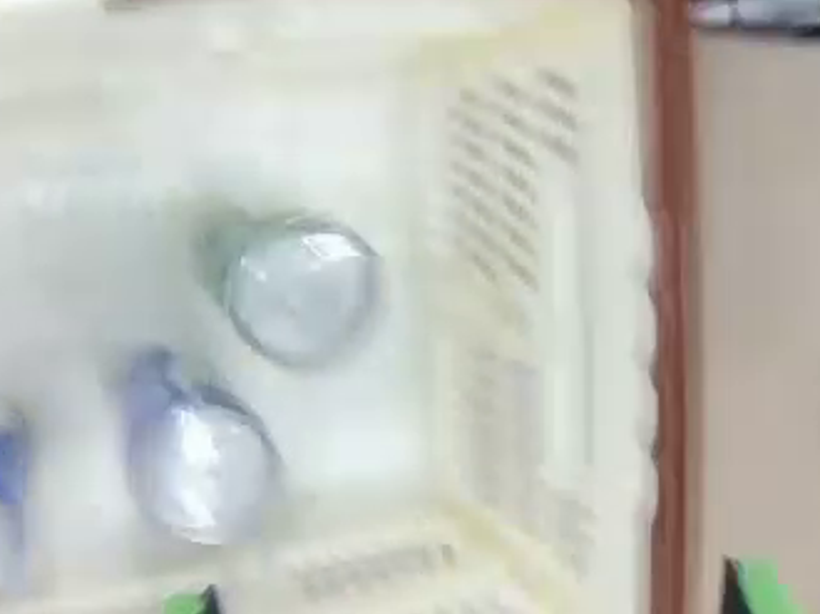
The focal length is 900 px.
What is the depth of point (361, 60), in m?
0.408
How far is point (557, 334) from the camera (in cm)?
32.7
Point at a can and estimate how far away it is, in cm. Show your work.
Position in the image: (296, 282)
Endpoints: (282, 363), (291, 214)
Span in the image = sqrt((291 - 282)^2 + (363 - 214)^2) = 149 px
True span: about 4.9 cm
Depth = focal length * true span / span in the image = 900 * 4.9 / 149 = 29.6 cm
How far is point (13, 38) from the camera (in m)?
0.221
